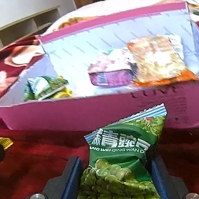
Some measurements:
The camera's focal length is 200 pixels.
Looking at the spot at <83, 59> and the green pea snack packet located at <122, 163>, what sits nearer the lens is the green pea snack packet located at <122, 163>.
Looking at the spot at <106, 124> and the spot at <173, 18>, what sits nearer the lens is the spot at <106, 124>.
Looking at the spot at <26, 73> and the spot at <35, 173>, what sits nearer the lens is the spot at <35, 173>.
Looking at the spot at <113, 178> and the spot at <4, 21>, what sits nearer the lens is the spot at <113, 178>.
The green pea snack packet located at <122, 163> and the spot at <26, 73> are 0.28 m apart.
